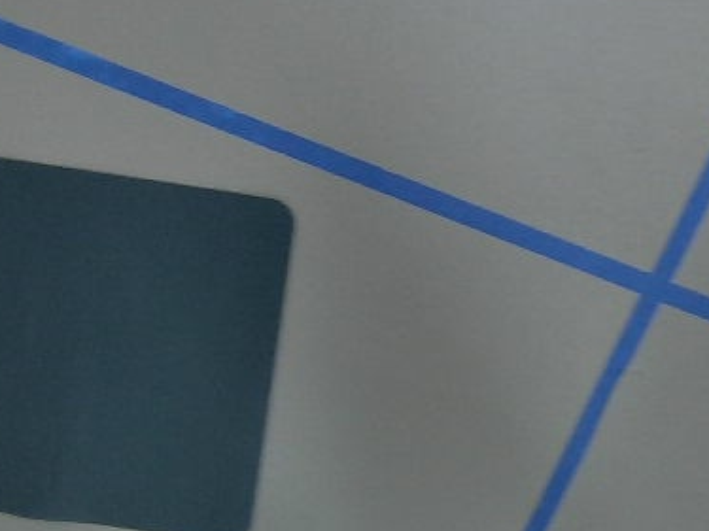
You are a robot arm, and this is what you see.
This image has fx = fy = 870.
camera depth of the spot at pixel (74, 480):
41.5 centimetres
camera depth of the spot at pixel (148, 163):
37.8 centimetres
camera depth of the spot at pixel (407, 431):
40.4 centimetres
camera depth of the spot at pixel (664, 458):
40.2 centimetres
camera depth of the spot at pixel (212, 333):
39.6 centimetres
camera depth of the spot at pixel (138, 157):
37.8 centimetres
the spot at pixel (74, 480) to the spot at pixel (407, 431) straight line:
15.7 centimetres
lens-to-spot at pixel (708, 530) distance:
41.0 centimetres
